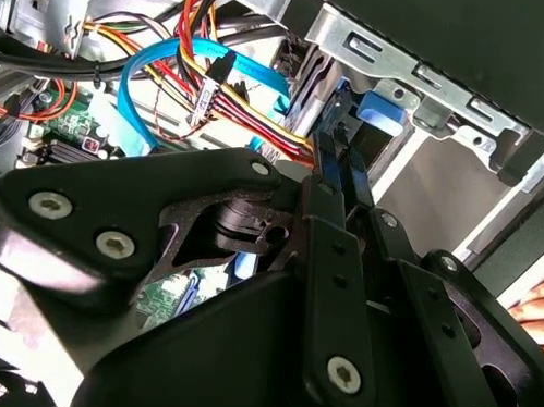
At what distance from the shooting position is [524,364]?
9.0 cm

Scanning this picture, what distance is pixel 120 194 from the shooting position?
0.082m

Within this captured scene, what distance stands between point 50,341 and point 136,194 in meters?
0.029

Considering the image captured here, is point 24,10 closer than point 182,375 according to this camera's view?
No

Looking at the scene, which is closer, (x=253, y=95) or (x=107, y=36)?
(x=107, y=36)

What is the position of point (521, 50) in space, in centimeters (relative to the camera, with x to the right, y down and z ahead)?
(7.6, -4.7, 12.4)

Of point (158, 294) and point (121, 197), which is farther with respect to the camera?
point (158, 294)

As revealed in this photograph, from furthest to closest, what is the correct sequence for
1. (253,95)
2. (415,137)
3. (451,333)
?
(253,95), (415,137), (451,333)

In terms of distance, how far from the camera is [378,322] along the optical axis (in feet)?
0.294

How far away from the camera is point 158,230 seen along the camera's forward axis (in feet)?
0.262

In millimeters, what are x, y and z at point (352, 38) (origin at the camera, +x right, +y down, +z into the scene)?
(25, -51, 130)

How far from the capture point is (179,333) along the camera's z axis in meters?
0.069

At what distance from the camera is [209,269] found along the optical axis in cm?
38.7

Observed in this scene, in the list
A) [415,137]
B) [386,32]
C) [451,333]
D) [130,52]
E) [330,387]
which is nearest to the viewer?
[330,387]

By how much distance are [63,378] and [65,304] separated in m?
0.011

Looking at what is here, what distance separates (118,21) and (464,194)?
234mm

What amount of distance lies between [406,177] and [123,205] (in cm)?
25.0

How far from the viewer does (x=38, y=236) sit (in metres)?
0.067

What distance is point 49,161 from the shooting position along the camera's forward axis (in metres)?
0.333

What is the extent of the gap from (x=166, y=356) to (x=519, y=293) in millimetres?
426

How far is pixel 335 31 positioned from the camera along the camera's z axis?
0.425ft

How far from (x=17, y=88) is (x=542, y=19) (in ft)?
0.905

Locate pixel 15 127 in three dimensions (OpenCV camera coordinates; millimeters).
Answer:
(-183, -54, 317)
